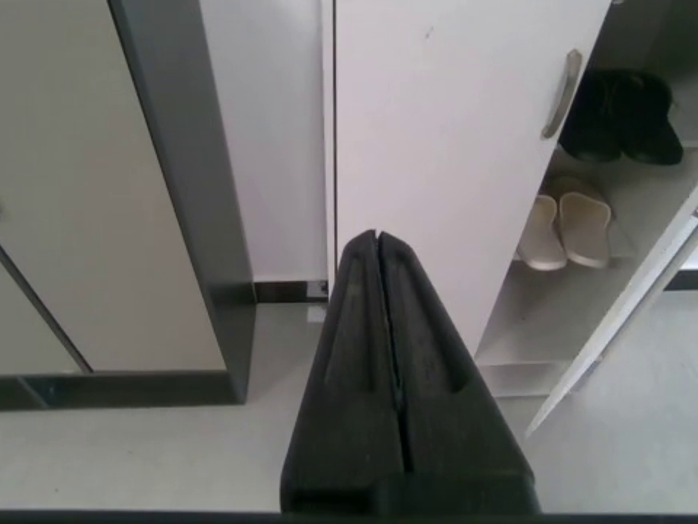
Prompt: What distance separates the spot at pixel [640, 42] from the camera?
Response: 73.6 cm

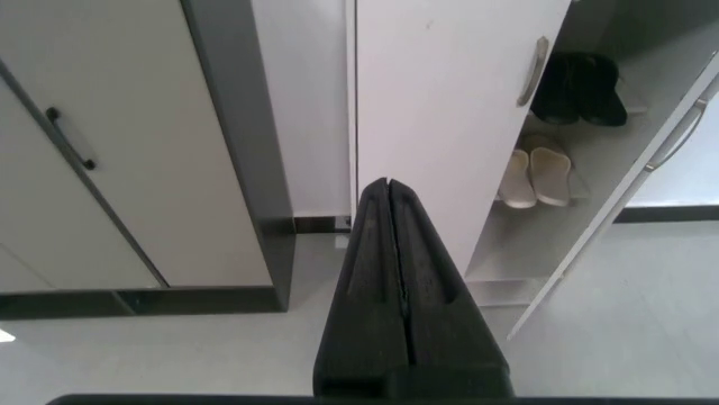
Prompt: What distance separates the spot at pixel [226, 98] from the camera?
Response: 50.3 cm

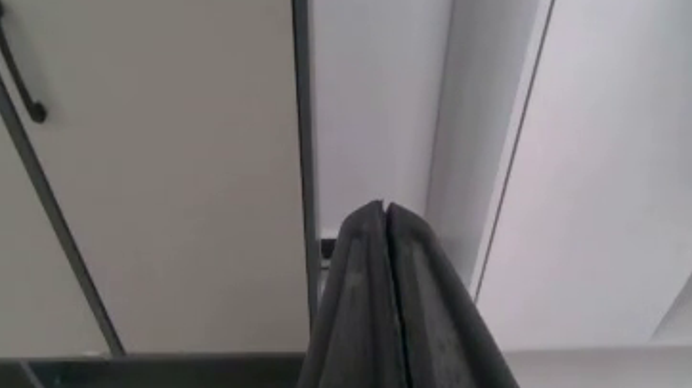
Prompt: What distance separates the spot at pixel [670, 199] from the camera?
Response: 62.5 cm

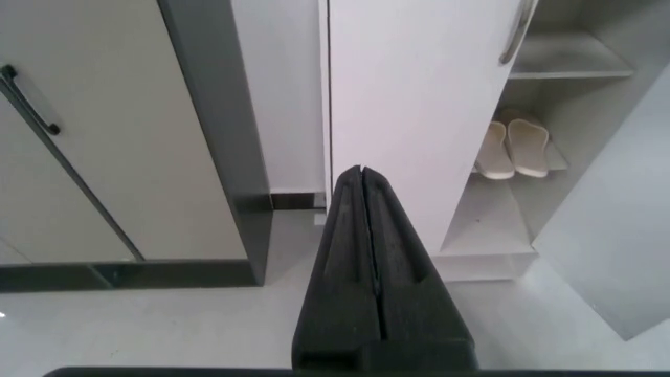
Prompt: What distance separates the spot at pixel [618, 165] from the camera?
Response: 57.5 cm

